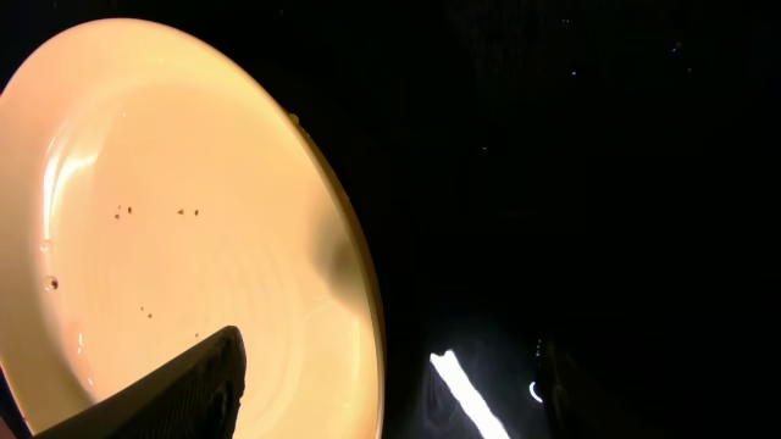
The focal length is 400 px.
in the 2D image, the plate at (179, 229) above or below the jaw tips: Above
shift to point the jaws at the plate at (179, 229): Left by 6.9 cm, up by 1.3 cm
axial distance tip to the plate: 4.5 cm
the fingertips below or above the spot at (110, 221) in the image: Below
